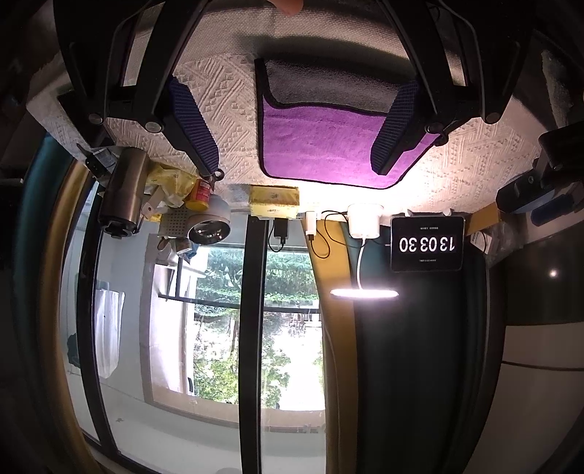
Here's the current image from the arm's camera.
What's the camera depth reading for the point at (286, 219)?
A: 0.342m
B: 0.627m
B
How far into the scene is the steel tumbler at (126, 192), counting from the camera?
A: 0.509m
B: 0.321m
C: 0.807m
B
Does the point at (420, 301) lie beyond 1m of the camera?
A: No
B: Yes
A
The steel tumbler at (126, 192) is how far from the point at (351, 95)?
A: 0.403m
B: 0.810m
A
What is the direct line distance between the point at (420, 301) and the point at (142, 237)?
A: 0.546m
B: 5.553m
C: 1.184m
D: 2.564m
D
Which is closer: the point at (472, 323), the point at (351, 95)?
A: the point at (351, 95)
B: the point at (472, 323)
A
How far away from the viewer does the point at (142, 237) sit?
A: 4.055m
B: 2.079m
B
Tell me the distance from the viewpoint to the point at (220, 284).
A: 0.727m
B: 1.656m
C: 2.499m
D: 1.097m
C
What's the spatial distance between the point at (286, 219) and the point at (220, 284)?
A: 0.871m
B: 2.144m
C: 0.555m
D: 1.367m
B
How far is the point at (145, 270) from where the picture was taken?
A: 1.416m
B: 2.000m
B
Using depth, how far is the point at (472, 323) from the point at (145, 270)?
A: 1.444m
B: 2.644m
B
